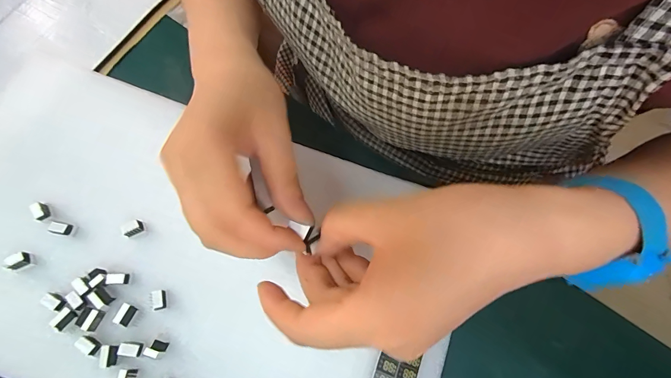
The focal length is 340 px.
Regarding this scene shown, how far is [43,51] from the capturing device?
304mm

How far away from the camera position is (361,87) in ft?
0.622

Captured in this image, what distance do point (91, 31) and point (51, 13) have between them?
57 mm

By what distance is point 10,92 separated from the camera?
284mm

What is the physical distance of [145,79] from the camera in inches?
12.16

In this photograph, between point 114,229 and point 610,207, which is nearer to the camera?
point 610,207

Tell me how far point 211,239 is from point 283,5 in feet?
0.500

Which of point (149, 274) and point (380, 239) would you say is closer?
point (380, 239)

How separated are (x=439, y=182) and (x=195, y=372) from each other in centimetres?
24.2

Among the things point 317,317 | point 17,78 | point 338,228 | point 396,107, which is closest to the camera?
point 317,317

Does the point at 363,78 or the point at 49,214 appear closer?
the point at 363,78

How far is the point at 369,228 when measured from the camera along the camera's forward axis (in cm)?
15.8

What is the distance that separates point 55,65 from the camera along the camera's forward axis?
11.64 inches

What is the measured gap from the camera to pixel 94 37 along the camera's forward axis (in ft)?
1.007

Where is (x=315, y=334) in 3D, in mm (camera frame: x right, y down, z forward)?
(-8, 61, 142)

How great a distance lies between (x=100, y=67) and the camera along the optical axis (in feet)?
0.998

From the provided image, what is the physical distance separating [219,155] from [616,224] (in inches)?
7.32

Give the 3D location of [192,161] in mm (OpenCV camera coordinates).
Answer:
(-68, -13, 162)

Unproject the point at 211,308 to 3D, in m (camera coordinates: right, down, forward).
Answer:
(-0.083, 0.079, 0.227)

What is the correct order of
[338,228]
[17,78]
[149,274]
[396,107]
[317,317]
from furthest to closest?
1. [17,78]
2. [149,274]
3. [396,107]
4. [338,228]
5. [317,317]

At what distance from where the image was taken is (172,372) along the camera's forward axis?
8.22 inches

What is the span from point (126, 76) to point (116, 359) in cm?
23.4
